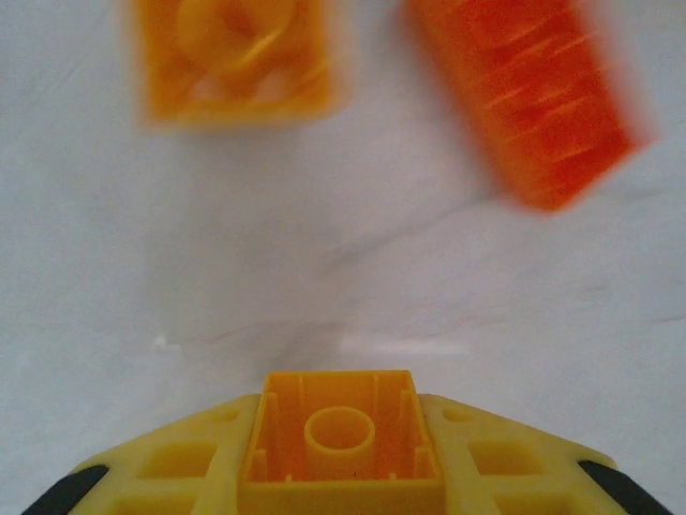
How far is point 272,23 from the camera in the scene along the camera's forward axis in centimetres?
6.8

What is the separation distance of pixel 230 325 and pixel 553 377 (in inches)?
4.48

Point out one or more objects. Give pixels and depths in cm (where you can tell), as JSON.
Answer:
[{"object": "yellow brick", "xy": [341, 442]}, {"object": "orange-red brick", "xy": [525, 97], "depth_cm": 9.9}]

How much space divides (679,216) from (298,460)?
14.9 centimetres

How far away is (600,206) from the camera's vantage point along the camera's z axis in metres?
0.136

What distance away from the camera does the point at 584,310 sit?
0.475 ft

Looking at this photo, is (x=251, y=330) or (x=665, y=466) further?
(x=665, y=466)

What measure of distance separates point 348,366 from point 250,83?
0.088 metres

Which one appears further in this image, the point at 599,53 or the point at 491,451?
the point at 599,53

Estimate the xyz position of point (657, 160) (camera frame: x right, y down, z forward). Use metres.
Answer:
(0.105, -0.032, 0.136)

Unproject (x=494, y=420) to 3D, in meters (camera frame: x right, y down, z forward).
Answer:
(0.029, 0.030, 0.077)

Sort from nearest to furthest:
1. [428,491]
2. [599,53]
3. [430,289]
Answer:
[428,491]
[599,53]
[430,289]

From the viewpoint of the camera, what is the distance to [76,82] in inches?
3.79

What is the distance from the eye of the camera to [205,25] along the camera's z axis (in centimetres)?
6.7

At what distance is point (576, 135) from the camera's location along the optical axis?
105 millimetres

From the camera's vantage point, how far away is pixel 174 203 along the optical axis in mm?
107

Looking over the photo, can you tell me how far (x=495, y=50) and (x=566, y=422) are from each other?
134 millimetres

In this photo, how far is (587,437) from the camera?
16.0cm
